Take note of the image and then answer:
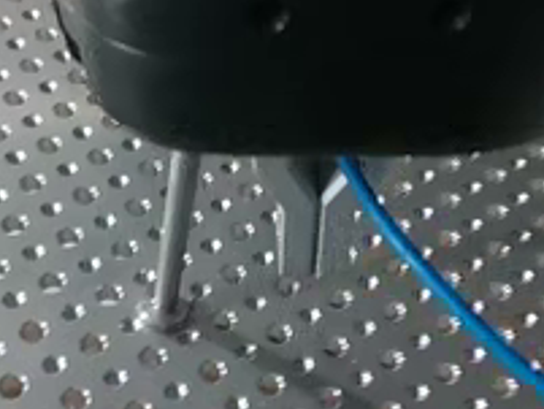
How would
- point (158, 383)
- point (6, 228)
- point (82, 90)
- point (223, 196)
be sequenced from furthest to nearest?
point (82, 90)
point (223, 196)
point (6, 228)
point (158, 383)

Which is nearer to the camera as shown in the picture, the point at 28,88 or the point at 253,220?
the point at 253,220

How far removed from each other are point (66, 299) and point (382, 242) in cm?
12.1

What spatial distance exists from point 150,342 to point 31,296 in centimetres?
4.3

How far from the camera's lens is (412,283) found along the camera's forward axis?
0.308 metres

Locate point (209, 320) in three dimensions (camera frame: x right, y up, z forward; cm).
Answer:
(-2.2, -4.0, 28.3)

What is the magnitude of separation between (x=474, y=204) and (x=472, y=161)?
24mm

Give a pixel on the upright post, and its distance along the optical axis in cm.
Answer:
(171, 237), 24.5 cm

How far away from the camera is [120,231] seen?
0.980 ft

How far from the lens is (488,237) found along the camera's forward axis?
32.8cm

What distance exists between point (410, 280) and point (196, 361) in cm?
8.8

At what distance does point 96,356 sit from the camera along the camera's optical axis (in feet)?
0.876

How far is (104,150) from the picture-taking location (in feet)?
1.055

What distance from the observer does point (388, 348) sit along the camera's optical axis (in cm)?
28.9

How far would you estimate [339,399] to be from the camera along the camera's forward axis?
0.896ft

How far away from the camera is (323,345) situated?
28.5cm

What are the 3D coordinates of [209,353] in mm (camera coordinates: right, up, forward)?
(-21, -50, 274)

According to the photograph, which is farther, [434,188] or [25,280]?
[434,188]
